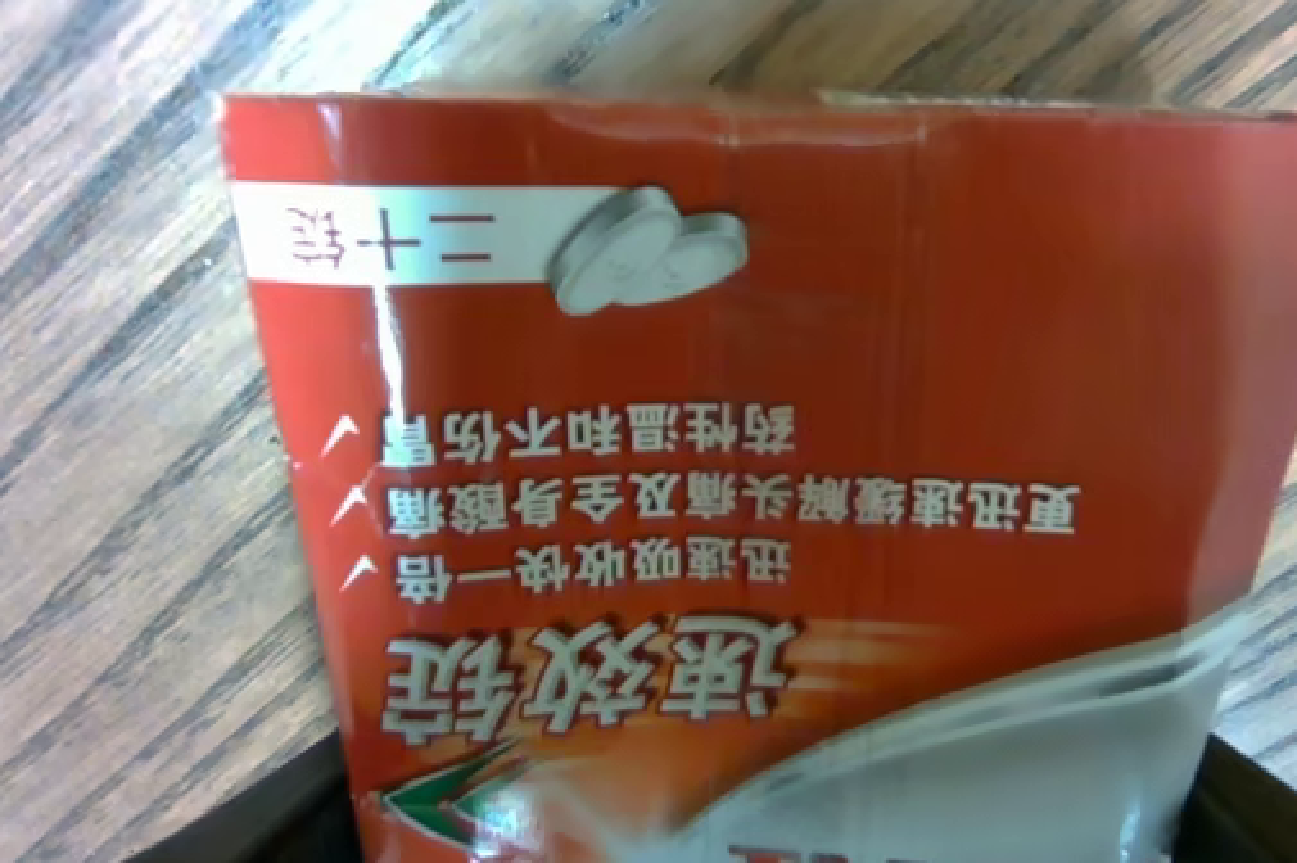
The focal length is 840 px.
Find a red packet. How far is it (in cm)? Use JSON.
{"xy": [789, 394], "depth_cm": 5.4}
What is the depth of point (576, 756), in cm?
6.2
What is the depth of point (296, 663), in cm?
9.4
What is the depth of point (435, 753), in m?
0.061
